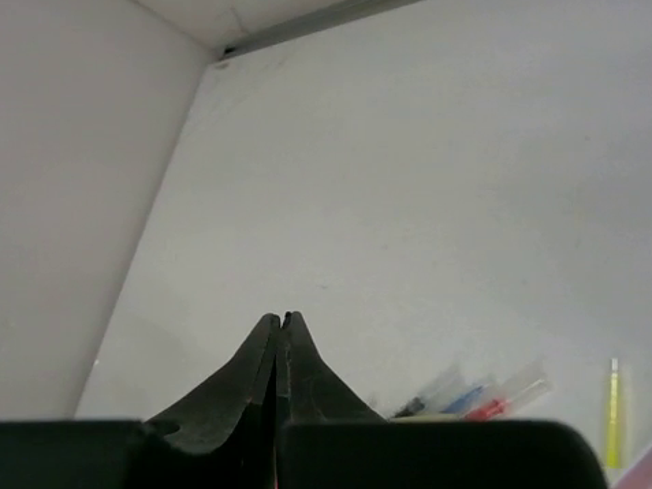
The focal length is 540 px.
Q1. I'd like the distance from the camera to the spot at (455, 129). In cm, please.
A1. Roughly 40.8 centimeters.

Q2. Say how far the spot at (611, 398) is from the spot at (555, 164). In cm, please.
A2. About 14.4 centimeters, straight-line.

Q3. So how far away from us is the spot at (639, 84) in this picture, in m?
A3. Roughly 0.321 meters from the viewpoint.

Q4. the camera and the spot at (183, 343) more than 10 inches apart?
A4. Yes.

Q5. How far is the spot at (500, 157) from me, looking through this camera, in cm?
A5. That's 37.1 centimeters.

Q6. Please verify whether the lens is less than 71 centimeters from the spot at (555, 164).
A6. Yes.

